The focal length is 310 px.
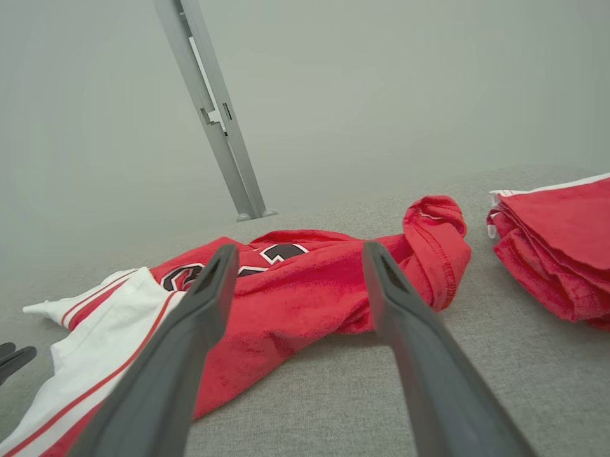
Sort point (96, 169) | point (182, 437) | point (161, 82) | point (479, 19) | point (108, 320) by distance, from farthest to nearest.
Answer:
point (96, 169) > point (161, 82) > point (479, 19) > point (108, 320) > point (182, 437)

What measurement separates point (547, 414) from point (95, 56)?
0.86 metres

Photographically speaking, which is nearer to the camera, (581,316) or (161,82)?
(581,316)

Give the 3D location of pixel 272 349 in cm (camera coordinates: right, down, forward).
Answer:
(-2.2, 8.4, 21.8)

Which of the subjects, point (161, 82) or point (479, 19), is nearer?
point (479, 19)

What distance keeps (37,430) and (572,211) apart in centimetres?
41.0

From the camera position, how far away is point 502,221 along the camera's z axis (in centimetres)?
27.1

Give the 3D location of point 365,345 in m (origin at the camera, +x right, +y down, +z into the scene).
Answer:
(0.044, 0.086, 0.233)

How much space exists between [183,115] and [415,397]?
73.5 centimetres

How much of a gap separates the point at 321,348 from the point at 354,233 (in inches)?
6.12

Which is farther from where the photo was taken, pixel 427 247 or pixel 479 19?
pixel 479 19

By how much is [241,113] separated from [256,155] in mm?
95

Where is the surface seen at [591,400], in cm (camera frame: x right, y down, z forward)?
(16.0, 9.6, 17.5)

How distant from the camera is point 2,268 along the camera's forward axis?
35.73 inches

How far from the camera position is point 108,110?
672 mm

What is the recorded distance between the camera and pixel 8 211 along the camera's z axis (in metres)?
0.81

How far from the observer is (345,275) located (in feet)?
0.82

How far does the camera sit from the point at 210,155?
72.3 centimetres

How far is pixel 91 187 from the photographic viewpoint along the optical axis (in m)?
0.77

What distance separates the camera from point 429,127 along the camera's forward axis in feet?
2.22

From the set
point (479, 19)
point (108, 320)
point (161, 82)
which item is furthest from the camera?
point (161, 82)

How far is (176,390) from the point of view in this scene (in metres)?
0.06

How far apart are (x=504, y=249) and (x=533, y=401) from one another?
0.11 m
